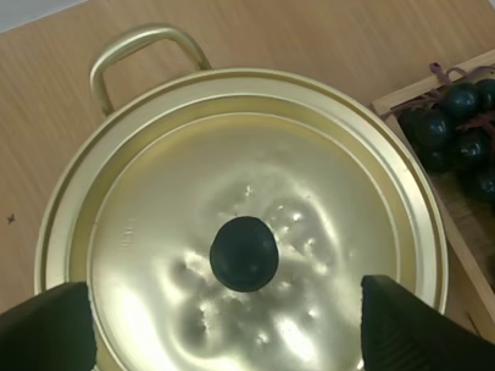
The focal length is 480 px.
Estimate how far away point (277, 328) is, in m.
0.190
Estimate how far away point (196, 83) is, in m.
0.215
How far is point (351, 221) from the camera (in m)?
0.207
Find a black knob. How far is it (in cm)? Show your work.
Pixel: (244, 252)
Edge pixels: (210, 261), (276, 248)
Apparent size = √((276 - 210)² + (261 - 248)²) = 67 px
Real size ≈ 2.6 cm
Depth = focal length × real size / apparent size = 480 × 2.6 / 67 = 18.6 cm
